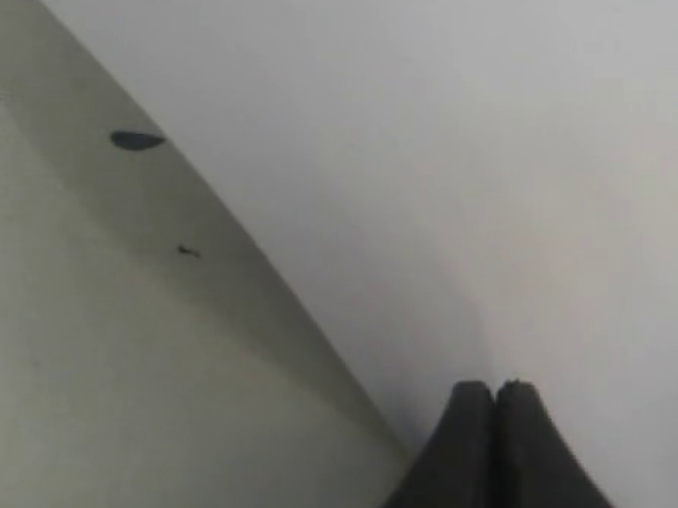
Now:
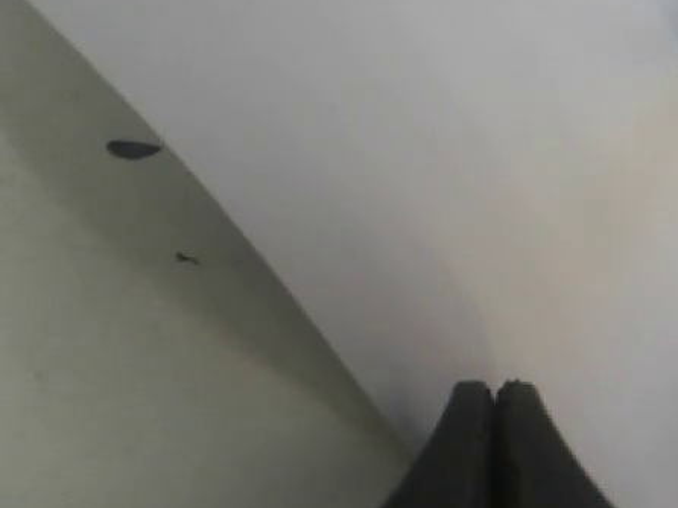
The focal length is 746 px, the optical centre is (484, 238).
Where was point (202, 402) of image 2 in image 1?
[202, 397]
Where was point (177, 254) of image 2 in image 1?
[178, 247]
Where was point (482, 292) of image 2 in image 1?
[483, 292]
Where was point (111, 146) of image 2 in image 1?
[115, 137]
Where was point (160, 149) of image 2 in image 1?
[163, 141]
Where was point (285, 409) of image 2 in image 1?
[284, 406]
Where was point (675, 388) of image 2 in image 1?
[673, 391]
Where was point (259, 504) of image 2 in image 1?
[257, 500]
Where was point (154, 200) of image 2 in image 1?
[157, 192]
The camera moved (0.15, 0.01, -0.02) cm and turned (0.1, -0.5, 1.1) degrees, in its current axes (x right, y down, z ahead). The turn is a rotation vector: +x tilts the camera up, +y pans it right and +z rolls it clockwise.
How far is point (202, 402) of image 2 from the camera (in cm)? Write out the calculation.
Same point in image 1: (202, 397)
Lens distortion: small
With the camera's turn undone = (202, 397) rotated by (-0.1, 0.5, -1.1) degrees = (212, 403)
Shift in x = 212 - 202 = 10 px
Pixels from centre = 212 - 484 = -272 px
Depth = (focal length * move right - pixels from centre * move ahead) / shift = (746 * 0.15 - (-272) * (-0.02)) / 10 = (111.9 - 5.44) / 10 = 106.46 / 10 = 10.6 cm
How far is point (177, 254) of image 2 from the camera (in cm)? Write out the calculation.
Same point in image 1: (178, 247)
Lens distortion: small
With the camera's turn undone = (178, 247) rotated by (-0.1, 0.5, -1.1) degrees = (186, 254)
Shift in x = 186 - 177 = 9 px, too small to triangulate
Depth by eye ≈ 11.4 cm
